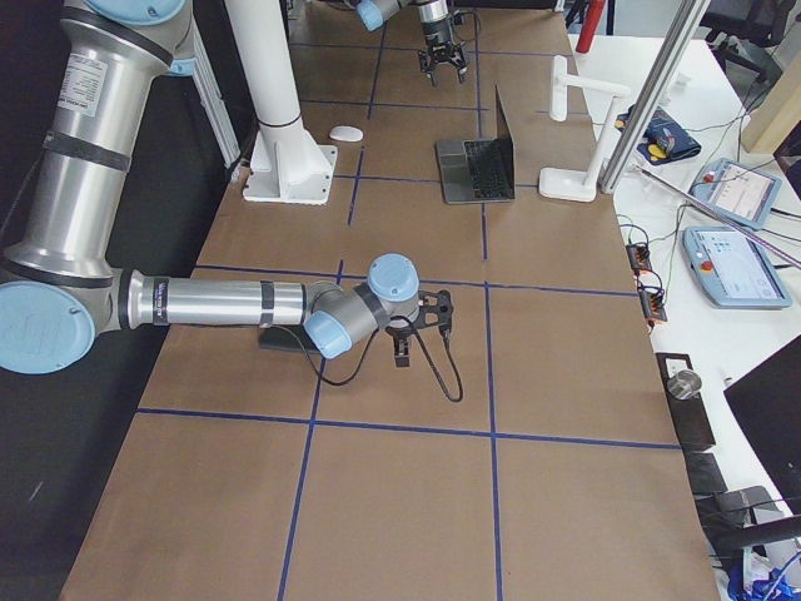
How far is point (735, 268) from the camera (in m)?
1.38
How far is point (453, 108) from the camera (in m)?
1.70
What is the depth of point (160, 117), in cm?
119.5
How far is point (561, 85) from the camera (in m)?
1.17
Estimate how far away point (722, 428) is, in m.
1.11
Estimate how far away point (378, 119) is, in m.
1.65
